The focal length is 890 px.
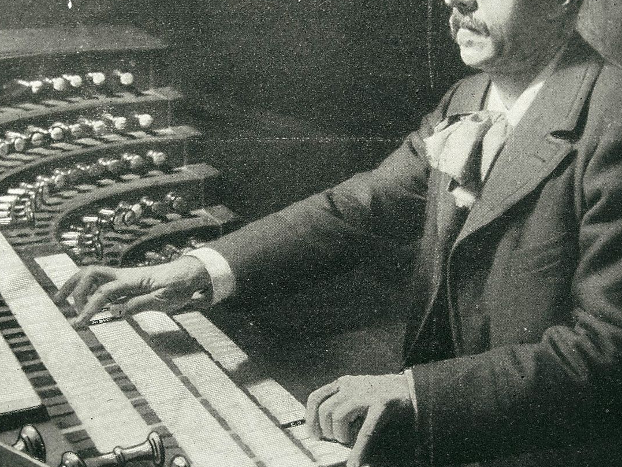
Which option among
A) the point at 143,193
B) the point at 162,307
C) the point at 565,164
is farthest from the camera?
the point at 143,193

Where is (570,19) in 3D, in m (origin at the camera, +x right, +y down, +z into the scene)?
(0.43, -0.35, 1.49)

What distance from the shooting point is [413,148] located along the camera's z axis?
5.78 ft

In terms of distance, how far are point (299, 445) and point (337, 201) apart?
0.57m

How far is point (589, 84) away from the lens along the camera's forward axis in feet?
4.83

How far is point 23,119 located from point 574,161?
160 cm

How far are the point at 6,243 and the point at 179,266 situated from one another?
0.40m

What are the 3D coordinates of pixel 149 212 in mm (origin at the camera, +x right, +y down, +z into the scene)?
(-394, -51, 2149)

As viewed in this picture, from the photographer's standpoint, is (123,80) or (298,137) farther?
(123,80)

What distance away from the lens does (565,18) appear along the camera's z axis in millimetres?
1490

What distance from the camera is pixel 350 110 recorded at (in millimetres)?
1852

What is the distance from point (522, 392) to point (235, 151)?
0.94 metres

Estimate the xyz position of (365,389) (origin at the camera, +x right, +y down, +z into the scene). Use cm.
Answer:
(10, 28, 160)

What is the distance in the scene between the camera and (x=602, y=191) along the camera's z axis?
4.72ft

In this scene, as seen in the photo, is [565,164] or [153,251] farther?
[153,251]

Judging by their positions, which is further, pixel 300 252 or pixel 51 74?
pixel 51 74

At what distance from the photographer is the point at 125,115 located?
249cm

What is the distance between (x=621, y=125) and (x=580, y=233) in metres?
0.18

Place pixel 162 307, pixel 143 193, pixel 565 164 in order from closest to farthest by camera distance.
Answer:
pixel 565 164
pixel 162 307
pixel 143 193

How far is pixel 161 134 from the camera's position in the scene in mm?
2276

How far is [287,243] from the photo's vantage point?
6.18ft

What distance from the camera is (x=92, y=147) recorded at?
7.74 ft

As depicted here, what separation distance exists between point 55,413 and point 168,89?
1.11m
